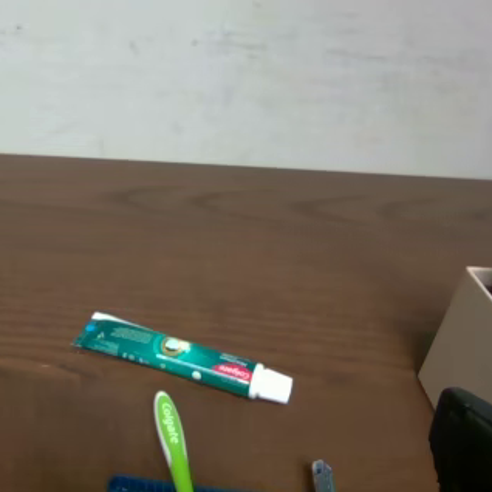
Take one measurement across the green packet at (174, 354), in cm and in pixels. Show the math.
Real size ≈ 14.0 cm
Opposite edges: (86, 329), (290, 389)
Size in pixels = √((290 − 86)² + (389 − 329)²) = 213 px
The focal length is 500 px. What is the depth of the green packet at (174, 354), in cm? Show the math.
Distance from the camera = focal length × real size ÷ size in pixels = 500 × 14.0 ÷ 213 = 32.9 cm
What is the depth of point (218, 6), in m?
0.526
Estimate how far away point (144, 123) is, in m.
0.590
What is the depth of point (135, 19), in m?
0.530
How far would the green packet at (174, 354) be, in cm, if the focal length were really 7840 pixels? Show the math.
Distance from the camera = focal length × real size ÷ size in pixels = 7840 × 14.0 ÷ 213 = 515.3 cm
